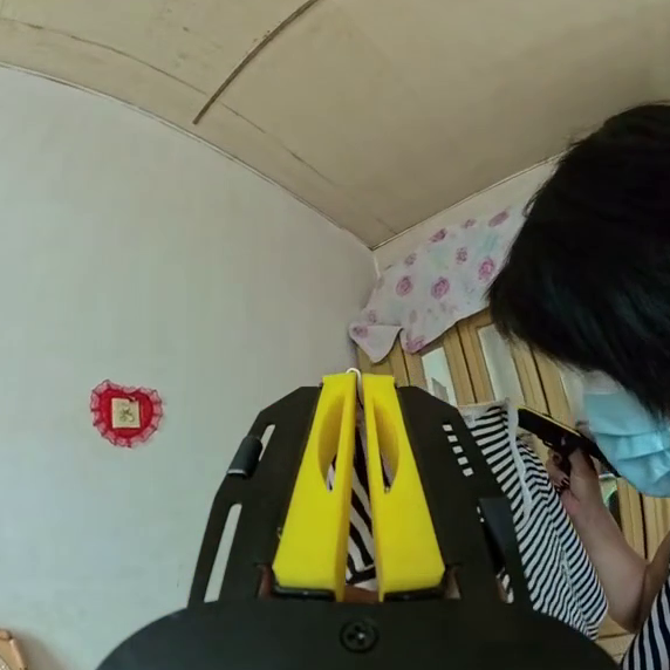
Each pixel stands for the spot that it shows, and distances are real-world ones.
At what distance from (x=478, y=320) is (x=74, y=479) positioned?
1.855 metres

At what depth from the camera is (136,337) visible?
1.034 metres

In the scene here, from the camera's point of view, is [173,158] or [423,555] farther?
[173,158]

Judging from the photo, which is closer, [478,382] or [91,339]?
[91,339]

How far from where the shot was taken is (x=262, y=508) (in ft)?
0.227

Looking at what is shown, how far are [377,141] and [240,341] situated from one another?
1.365 meters

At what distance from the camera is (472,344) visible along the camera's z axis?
1.643 m

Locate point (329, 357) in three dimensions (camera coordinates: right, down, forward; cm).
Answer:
(-3.0, 12.6, 184.9)

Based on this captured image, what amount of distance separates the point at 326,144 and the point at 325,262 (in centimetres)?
71.4

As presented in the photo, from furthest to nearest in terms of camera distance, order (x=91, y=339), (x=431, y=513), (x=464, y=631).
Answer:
(x=91, y=339) → (x=431, y=513) → (x=464, y=631)

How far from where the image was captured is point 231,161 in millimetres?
1657

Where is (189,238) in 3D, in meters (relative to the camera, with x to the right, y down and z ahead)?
(-0.623, -0.425, 1.328)

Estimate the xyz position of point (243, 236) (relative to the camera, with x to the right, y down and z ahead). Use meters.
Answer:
(-0.455, -0.496, 1.586)

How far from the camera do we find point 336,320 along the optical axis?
78.85 inches

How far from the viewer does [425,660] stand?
0.112ft

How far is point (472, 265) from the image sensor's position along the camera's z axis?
5.498 ft

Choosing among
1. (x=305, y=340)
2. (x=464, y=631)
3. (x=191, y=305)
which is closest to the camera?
(x=464, y=631)

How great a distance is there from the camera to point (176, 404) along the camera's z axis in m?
1.072

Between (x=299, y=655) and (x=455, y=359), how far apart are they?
1778 millimetres

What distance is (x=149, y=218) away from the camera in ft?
3.942

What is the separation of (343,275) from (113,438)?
66.07 inches

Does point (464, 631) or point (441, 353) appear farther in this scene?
point (441, 353)

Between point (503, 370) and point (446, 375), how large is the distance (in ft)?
1.012
